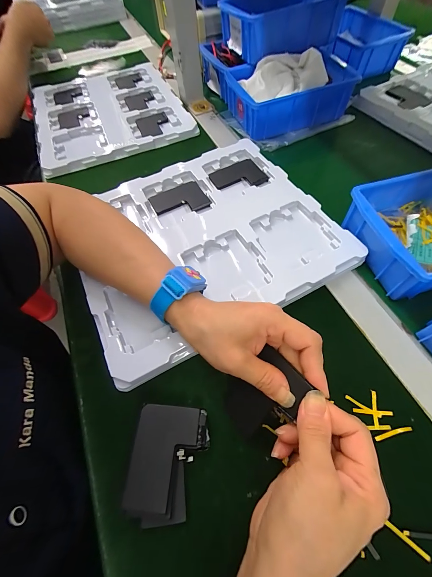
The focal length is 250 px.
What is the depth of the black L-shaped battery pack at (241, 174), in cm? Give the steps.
Endpoints: (209, 178), (264, 172)
Physical size ≈ 8.8 cm
Apparent size = √((264 - 209)² + (178 - 172)²) = 55 px
Distance = focal length × physical size / apparent size = 250 × 8.8 / 55 = 40.0 cm
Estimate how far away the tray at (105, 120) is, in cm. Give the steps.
Endpoints: (38, 157), (194, 118)
Physical size ≈ 33.4 cm
Apparent size = √((194 - 38)² + (157 - 118)²) = 161 px
Distance = focal length × physical size / apparent size = 250 × 33.4 / 161 = 51.9 cm
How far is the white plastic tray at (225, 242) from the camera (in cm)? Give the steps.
Endpoints: (111, 376), (360, 241)
Physical size ≈ 37.9 cm
Apparent size = √((360 - 111)² + (376 - 241)²) = 283 px
Distance = focal length × physical size / apparent size = 250 × 37.9 / 283 = 33.5 cm
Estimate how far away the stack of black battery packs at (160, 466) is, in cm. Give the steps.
Endpoints: (178, 406), (151, 527)
Physical size ≈ 10.7 cm
Apparent size = √((178 - 151)² + (527 - 406)²) = 124 px
Distance = focal length × physical size / apparent size = 250 × 10.7 / 124 = 21.6 cm
